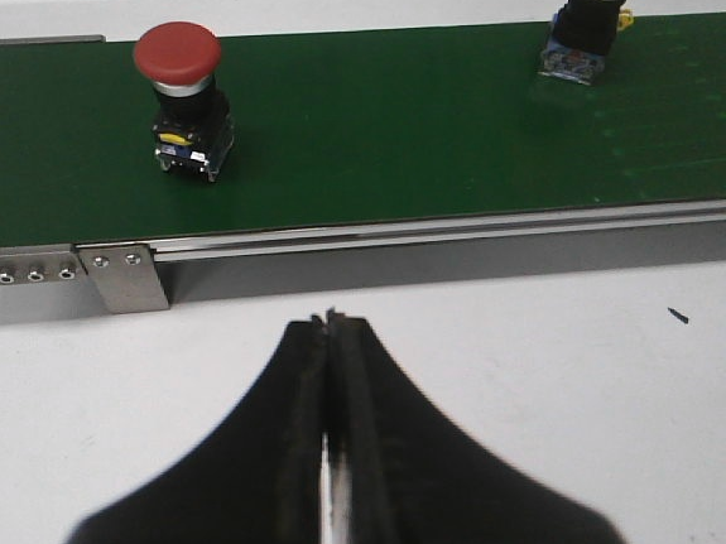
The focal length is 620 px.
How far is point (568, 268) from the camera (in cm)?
38.7
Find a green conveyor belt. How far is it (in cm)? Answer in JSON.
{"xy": [393, 125], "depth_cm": 35.5}
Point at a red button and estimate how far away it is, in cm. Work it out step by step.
Location: (177, 53)
Edge pixels: (134, 53), (220, 53)
Span in the image = 220 - 134 = 86 px
Real span ≈ 3.7 cm
Distance = focal length × real span / span in the image = 620 × 3.7 / 86 = 26.7 cm
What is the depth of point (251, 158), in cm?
33.9
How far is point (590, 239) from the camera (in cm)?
39.9
